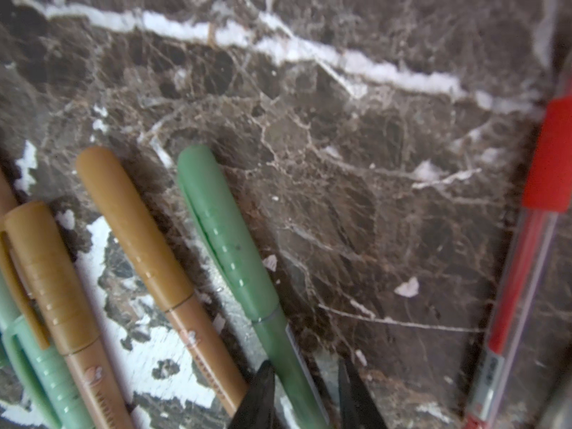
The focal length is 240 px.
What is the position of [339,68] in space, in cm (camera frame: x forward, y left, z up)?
(7.6, -1.7, 4.4)

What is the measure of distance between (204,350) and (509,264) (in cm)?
11.2

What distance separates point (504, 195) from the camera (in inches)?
2.89

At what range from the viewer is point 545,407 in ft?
0.274

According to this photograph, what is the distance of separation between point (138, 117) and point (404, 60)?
0.094 m

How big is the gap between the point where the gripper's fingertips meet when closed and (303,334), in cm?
0.6

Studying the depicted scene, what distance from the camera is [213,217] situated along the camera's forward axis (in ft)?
0.268

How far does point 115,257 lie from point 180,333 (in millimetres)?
42

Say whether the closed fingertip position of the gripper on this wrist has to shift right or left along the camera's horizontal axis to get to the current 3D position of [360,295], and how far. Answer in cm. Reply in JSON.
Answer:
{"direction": "right", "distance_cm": 2.0}

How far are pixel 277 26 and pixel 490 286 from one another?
0.360 feet

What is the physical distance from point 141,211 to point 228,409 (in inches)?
3.17

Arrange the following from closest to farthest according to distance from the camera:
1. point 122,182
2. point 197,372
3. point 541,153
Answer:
point 541,153
point 122,182
point 197,372

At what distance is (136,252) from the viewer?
9.0 cm

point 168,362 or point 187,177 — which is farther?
point 168,362

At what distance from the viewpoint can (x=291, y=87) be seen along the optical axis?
0.080 metres

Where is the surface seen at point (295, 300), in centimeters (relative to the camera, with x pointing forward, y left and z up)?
(9.5, -0.4, -3.2)

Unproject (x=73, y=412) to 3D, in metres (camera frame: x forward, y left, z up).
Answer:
(0.113, 0.093, -0.081)

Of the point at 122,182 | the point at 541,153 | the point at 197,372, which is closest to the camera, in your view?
the point at 541,153

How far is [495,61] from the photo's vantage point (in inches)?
2.65

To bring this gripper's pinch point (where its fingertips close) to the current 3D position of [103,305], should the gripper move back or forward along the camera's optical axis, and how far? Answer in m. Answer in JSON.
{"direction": "forward", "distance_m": 0.018}

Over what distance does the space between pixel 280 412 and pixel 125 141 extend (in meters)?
0.122

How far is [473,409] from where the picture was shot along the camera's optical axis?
0.084 m

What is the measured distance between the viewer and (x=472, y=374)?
8.6 cm

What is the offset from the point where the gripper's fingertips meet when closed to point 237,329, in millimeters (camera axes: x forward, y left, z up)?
(8, 28, 6)

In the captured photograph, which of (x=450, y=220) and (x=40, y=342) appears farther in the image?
(x=40, y=342)

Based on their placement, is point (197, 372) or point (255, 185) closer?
point (255, 185)

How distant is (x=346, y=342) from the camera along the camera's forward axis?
94 mm
